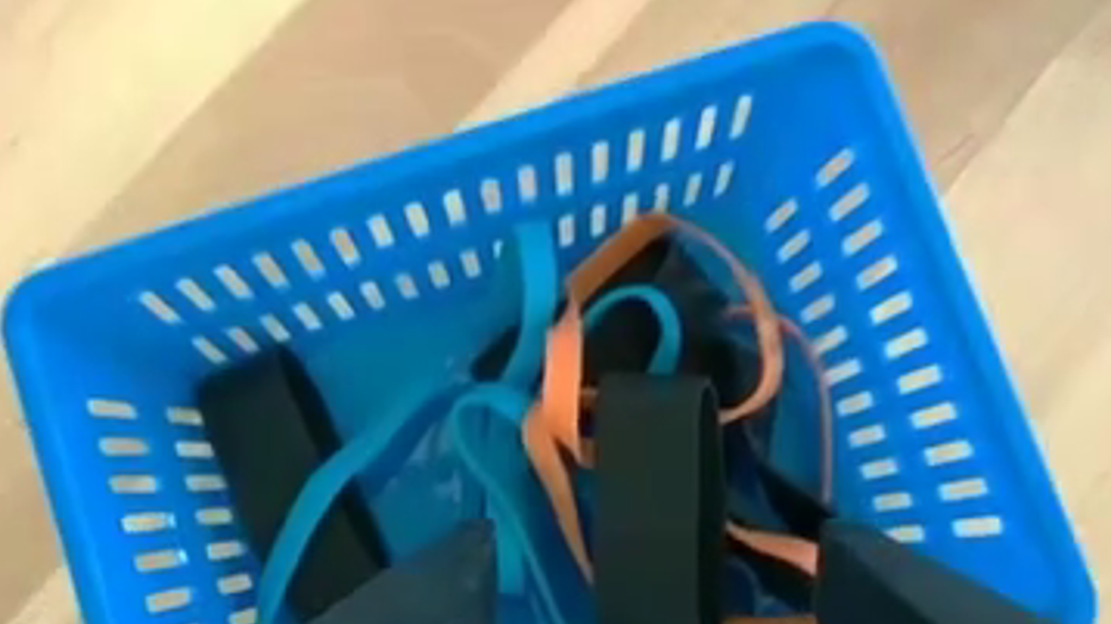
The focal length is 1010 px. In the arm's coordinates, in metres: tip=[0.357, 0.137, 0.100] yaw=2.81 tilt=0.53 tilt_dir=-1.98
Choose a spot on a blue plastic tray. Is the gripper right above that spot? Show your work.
Blue plastic tray: at (755, 138)
Where the gripper would land: (601, 571)
Offset right in the picture ≈ 0.031 m
Offset up in the picture ≈ 0.084 m
Picture right, in the arm's axes = (cos(yaw), sin(yaw)) = (cos(2.81), sin(2.81)) = (-0.946, 0.326)
Picture up, in the arm's axes = (-sin(yaw), cos(yaw)) = (-0.326, -0.946)
Move = offset right × picture right + offset up × picture up = 0.031 × (-0.946, 0.326) + 0.084 × (-0.326, -0.946) = (-0.057, -0.069) m
New position = tip + move = (0.357, 0.137) + (-0.057, -0.069) = (0.300, 0.068) m
Length of the move = √((-0.057)² + (-0.069)²) = 0.089 m
Lined up (within 0.02 m)? 0.089 ≥ 0.02, so no
